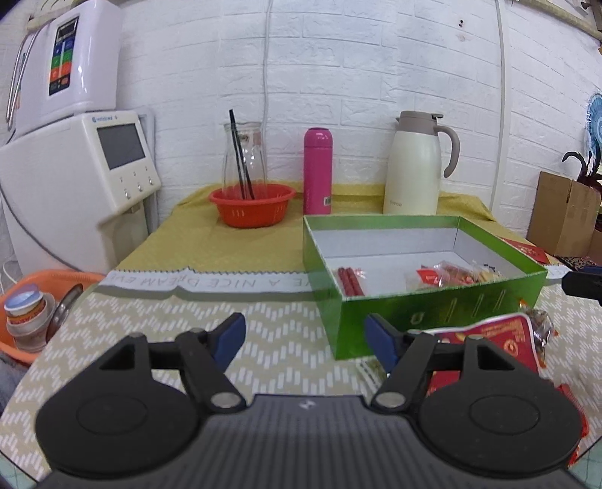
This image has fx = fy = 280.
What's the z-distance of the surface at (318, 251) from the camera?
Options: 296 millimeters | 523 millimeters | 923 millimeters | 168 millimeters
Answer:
296 millimeters
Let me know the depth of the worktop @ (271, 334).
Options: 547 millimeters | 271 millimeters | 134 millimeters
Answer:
271 millimeters
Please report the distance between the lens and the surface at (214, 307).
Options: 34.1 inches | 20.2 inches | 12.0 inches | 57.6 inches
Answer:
12.0 inches
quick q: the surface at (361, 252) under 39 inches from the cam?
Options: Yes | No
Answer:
Yes
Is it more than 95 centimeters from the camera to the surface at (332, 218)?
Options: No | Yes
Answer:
No
